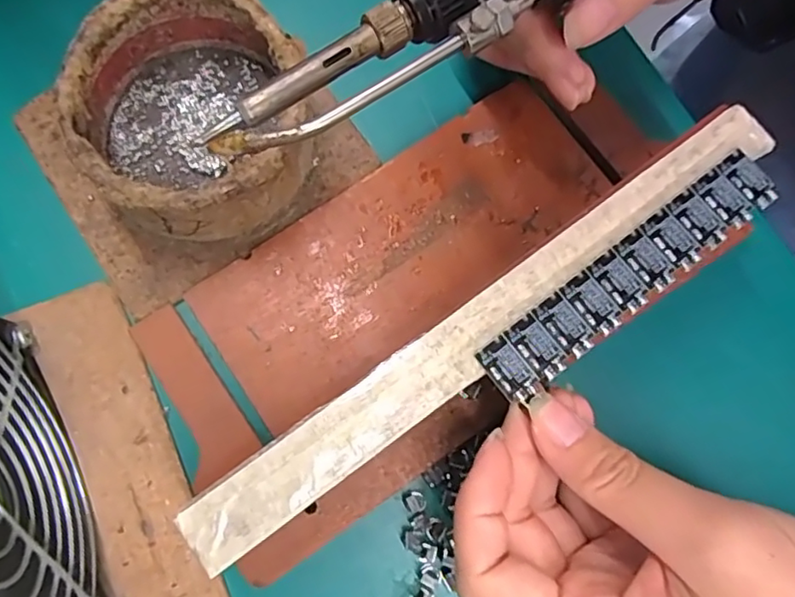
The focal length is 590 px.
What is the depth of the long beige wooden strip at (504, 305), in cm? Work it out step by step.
Edge pixels: (200, 564), (771, 146)
Physical span ≈ 21.5 cm
Apparent span = √((771 − 200)² + (564 − 146)²) = 708 px
Distance = focal length × physical span ÷ apparent span = 590 × 21.5 ÷ 708 = 17.9 cm
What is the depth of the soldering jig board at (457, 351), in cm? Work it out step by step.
Edge pixels: (176, 530), (755, 118)
Physical span ≈ 24.0 cm
Apparent span = √((755 − 176)² + (530 − 118)²) = 711 px
Distance = focal length × physical span ÷ apparent span = 590 × 24.0 ÷ 711 = 19.9 cm
